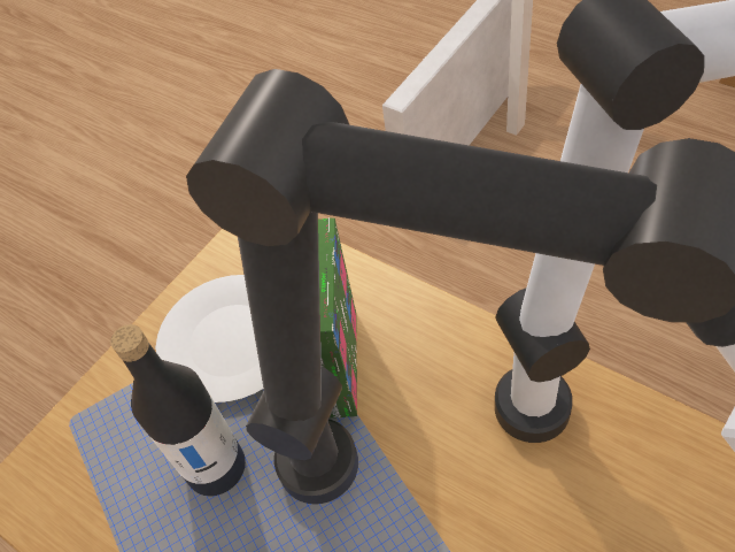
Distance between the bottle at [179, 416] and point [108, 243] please Roughly 158.8 cm in a straight line.
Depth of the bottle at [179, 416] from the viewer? The camera is 78.1 cm from the bottle at [179, 416].
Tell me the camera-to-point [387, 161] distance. It's roughly 45.1 cm from the lens.
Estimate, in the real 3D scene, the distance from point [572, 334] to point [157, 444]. About 44.7 cm, straight-line.
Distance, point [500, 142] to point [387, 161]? 192.5 cm or so.
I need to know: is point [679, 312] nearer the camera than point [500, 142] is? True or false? true
